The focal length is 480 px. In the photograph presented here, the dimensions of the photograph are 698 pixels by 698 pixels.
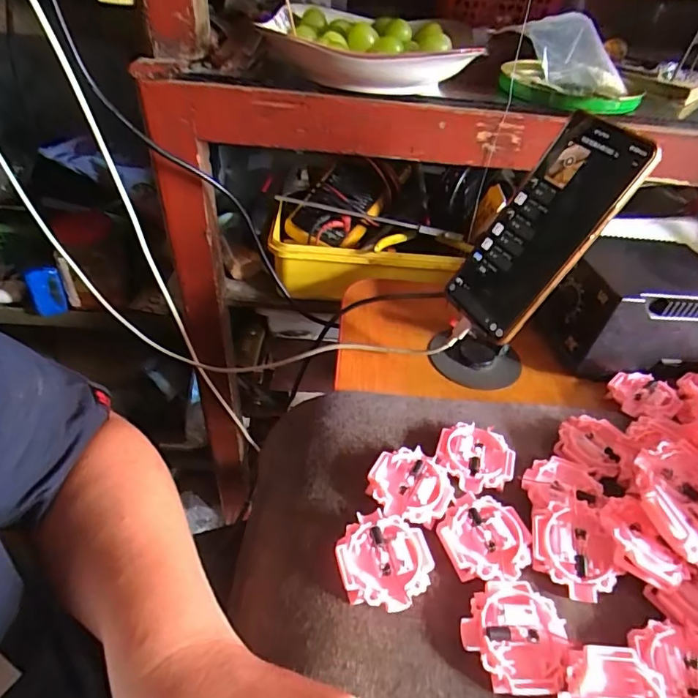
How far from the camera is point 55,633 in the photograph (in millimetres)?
316

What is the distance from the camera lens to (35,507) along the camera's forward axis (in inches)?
11.51

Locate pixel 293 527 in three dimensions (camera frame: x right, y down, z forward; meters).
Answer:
(-0.035, 0.114, 0.307)

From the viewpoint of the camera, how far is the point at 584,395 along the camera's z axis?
16.46 inches

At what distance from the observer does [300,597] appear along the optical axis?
27.1 cm

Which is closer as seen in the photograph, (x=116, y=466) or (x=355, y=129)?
(x=116, y=466)

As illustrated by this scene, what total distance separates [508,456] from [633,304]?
0.518ft

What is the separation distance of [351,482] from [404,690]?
4.66 inches

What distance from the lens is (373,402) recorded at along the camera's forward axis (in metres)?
0.38

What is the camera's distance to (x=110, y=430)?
0.33 metres

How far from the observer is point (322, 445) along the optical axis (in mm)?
349

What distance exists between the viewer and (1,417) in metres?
0.25

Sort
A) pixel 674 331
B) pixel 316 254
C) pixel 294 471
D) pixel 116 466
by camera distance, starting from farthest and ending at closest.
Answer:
1. pixel 316 254
2. pixel 674 331
3. pixel 294 471
4. pixel 116 466

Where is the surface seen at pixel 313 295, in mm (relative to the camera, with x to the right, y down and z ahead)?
(-43, -65, 587)

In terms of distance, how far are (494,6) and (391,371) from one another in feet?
1.93

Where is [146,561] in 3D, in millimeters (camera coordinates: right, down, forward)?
(-104, 110, 249)

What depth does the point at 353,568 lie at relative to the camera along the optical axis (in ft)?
0.91

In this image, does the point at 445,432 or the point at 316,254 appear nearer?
the point at 445,432

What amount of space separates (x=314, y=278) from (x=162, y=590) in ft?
1.27

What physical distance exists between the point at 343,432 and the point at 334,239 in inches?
12.04

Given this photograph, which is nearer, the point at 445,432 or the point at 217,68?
the point at 445,432

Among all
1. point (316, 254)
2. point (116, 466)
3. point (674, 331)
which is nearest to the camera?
point (116, 466)

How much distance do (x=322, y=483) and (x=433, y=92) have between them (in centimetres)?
34.3
